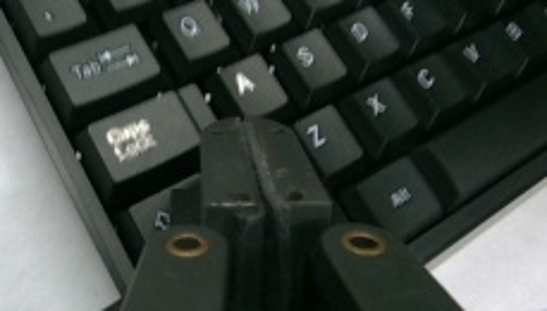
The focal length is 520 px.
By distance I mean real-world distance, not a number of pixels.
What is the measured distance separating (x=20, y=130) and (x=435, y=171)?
0.10 meters

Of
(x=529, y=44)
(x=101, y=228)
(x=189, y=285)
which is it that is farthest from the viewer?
(x=529, y=44)

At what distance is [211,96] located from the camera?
4.80 inches

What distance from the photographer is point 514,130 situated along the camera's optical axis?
0.481ft

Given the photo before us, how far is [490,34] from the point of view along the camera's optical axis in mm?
156

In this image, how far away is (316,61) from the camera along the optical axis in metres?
0.13

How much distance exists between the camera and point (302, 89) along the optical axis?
129mm

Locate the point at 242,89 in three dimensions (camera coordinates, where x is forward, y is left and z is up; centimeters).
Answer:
(12.1, 0.8, 1.5)

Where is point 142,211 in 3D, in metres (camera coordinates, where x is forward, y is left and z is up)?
(0.103, 0.027, -0.011)

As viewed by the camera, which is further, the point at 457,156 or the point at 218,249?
the point at 457,156

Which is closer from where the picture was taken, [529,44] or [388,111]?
[388,111]

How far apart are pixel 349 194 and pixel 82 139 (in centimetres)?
6.1

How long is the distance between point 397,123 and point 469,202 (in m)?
0.03

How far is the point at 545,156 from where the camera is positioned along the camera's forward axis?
0.494 ft

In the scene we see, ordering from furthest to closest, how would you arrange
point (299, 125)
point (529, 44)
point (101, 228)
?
point (529, 44) > point (299, 125) > point (101, 228)

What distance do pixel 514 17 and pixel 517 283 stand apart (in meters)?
0.08

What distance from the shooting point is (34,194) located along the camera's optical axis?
11.6cm

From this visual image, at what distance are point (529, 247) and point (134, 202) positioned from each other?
0.11 meters

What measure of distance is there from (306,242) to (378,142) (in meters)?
0.06

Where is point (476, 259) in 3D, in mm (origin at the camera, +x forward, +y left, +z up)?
(149, -53, -28)

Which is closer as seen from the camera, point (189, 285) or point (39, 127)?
point (189, 285)

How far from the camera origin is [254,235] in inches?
2.93

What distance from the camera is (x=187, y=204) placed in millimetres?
89
